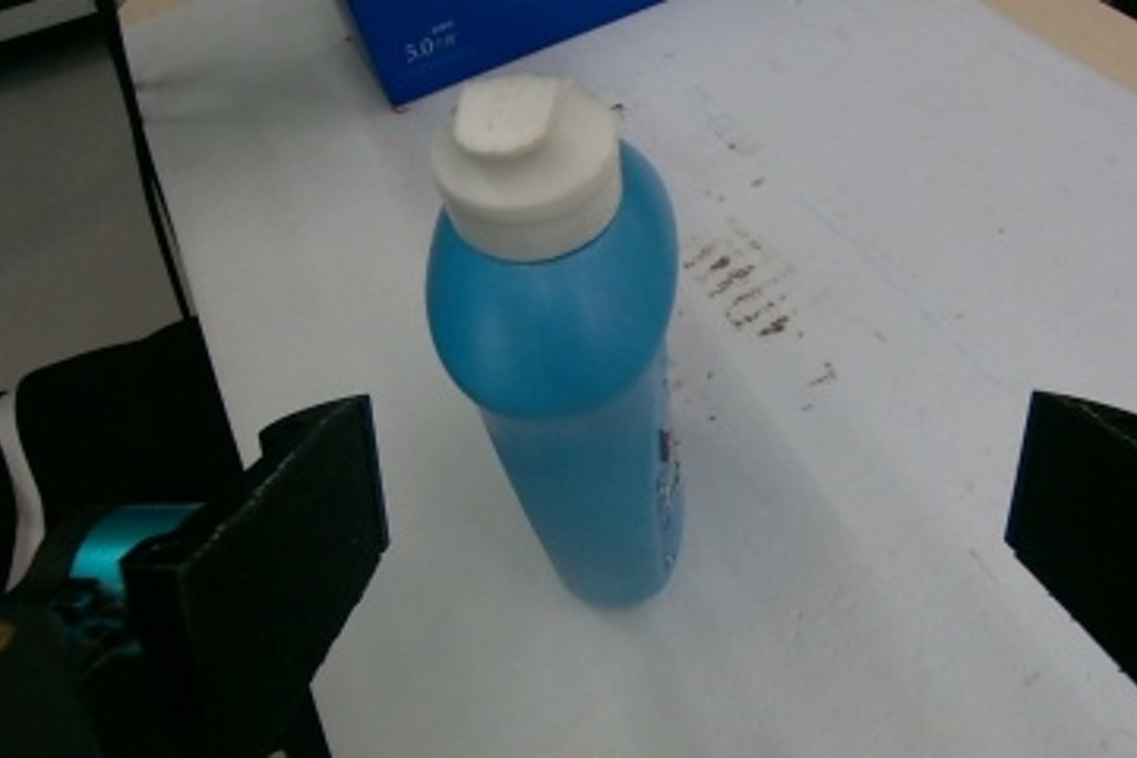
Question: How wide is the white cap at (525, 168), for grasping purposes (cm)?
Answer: approximately 3.0 centimetres

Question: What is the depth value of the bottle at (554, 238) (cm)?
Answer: approximately 11.6 centimetres

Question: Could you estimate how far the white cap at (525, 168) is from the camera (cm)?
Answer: approximately 10.6 centimetres

